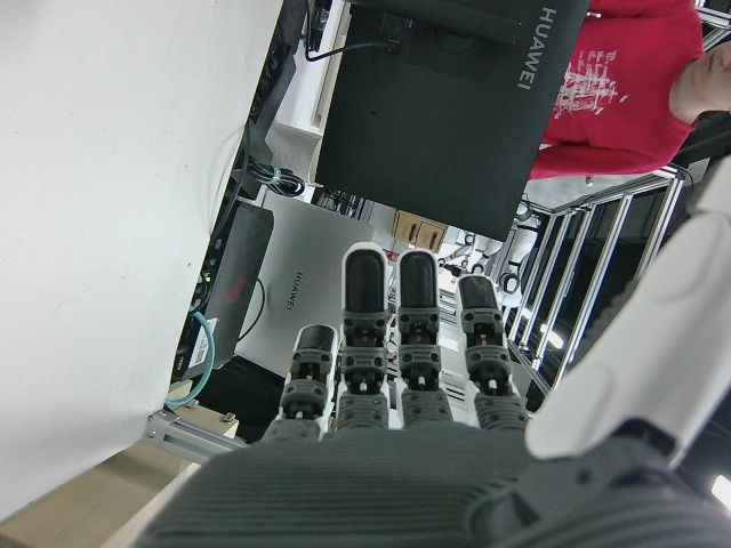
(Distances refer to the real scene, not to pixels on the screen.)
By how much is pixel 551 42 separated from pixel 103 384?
2.237ft

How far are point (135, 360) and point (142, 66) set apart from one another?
0.28 m

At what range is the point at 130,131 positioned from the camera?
40.7 cm

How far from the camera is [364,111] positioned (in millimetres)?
796

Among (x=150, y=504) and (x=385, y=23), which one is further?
(x=385, y=23)

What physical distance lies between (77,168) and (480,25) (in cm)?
51.6

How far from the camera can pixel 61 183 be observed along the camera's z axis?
354mm

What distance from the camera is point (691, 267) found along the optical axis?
0.263 ft

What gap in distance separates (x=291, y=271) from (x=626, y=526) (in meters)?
0.90

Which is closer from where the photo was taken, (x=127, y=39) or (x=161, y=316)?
(x=127, y=39)

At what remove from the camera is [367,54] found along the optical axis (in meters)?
0.78

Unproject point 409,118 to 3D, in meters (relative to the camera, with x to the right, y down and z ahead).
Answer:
(0.062, -0.235, 0.779)

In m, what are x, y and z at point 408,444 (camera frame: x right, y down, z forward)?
(0.007, 0.030, 0.096)

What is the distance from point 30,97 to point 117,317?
22.1 cm

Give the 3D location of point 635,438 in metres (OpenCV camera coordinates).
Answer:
(0.039, 0.023, 0.077)

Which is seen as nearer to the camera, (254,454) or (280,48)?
(254,454)

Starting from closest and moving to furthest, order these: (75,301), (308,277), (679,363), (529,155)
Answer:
(679,363) → (75,301) → (529,155) → (308,277)

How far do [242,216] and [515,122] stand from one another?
1.333 feet

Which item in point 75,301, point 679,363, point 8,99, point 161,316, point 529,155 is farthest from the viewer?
point 529,155

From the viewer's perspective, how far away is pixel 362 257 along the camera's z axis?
0.646 feet

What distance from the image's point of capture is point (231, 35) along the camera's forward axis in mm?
502

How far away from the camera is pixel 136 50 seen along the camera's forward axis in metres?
0.38

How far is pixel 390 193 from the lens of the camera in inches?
32.20
